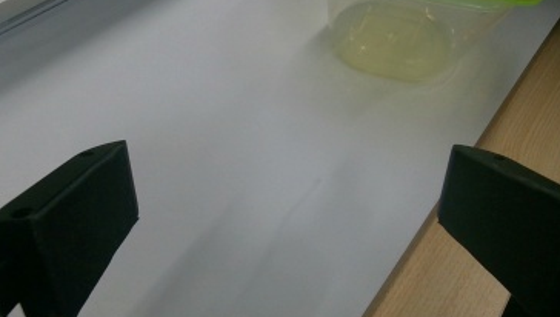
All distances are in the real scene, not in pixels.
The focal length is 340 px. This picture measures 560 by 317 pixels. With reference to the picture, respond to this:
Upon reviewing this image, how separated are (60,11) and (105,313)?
0.18m

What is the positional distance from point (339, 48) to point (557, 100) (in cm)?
12.2

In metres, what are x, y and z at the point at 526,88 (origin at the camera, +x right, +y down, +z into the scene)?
(0.137, -0.039, 0.192)

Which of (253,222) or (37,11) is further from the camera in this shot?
(37,11)

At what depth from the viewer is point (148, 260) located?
12.6 centimetres

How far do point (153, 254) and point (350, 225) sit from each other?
0.08m

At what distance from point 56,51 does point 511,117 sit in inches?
9.81

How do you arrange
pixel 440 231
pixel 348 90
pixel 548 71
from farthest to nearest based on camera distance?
1. pixel 548 71
2. pixel 348 90
3. pixel 440 231

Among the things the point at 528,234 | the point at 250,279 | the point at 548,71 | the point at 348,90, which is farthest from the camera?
the point at 548,71

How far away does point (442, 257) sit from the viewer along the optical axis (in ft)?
0.48

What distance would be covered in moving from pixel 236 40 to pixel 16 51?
12.2cm

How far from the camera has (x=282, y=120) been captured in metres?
0.17

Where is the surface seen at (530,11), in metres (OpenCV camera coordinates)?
(0.165, -0.097, 0.229)

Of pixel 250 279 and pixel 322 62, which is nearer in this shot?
pixel 250 279

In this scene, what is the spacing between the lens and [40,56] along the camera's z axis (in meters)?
0.18

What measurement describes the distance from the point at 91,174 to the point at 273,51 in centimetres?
13.8

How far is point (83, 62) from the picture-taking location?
0.18 m

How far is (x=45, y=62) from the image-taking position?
0.577 ft

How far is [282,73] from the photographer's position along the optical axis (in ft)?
0.60

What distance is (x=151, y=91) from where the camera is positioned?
0.17 meters

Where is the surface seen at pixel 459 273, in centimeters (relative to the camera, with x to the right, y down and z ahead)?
(7.6, 4.8, 14.3)

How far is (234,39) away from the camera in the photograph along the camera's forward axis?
195mm

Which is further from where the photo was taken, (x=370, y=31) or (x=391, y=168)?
(x=370, y=31)
